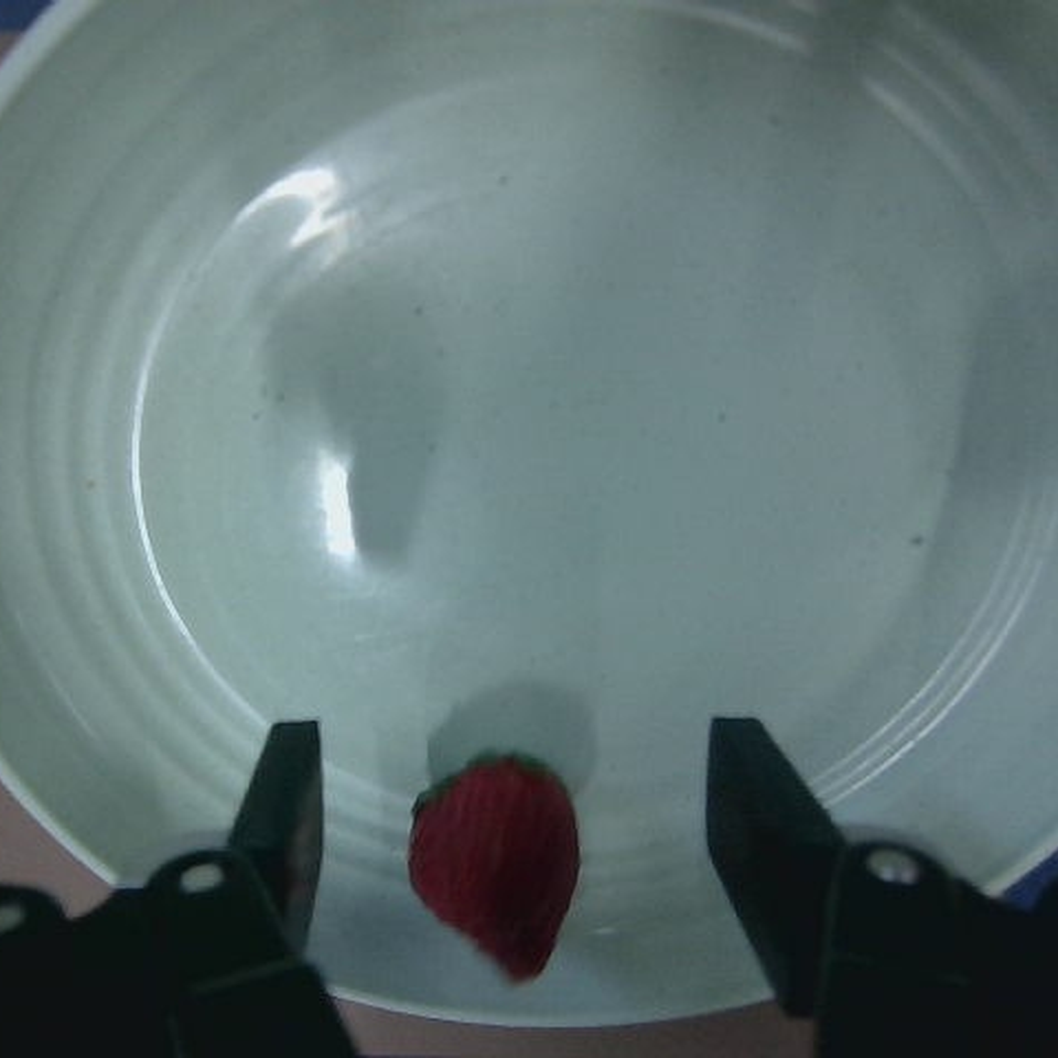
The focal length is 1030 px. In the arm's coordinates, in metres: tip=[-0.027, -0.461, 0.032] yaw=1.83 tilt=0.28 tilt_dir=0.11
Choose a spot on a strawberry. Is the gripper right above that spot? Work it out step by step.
Strawberry: at (497, 827)
Going straight down, the gripper lands at: (516, 666)
Offset right in the image ~ -0.003 m
Offset up in the image ~ -0.023 m
Image right, in the arm's axes = (cos(yaw), sin(yaw)) = (cos(1.83), sin(1.83)) = (-0.256, 0.967)
Image up, in the arm's axes = (-sin(yaw), cos(yaw)) = (-0.967, -0.256)
Move = offset right * image right + offset up * image up = -0.003 * (-0.256, 0.967) + (-0.023) * (-0.967, -0.256) = (0.023, 0.003) m
New position = tip + move = (-0.027, -0.461) + (0.023, 0.003) = (-0.004, -0.458) m
Distance to move = sqrt(0.023**2 + 0.003**2) = 0.023 m
Lined up (within 0.02 m)? 0.023 >= 0.02, so no
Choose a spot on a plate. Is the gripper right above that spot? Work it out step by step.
Plate: at (560, 380)
Going straight down, the gripper lands at: (516, 666)
Offset right in the image ~ 0.006 m
Offset up in the image ~ 0.055 m
Image right, in the arm's axes = (cos(yaw), sin(yaw)) = (cos(1.83), sin(1.83)) = (-0.256, 0.967)
Image up, in the arm's axes = (-sin(yaw), cos(yaw)) = (-0.967, -0.256)
Move = offset right * image right + offset up * image up = 0.006 * (-0.256, 0.967) + 0.055 * (-0.967, -0.256) = (-0.055, -0.008) m
New position = tip + move = (-0.027, -0.461) + (-0.055, -0.008) = (-0.082, -0.469) m
Distance to move = sqrt((-0.055)**2 + (-0.008)**2) = 0.056 m
Lined up (within 0.02 m)? 0.056 >= 0.02, so no
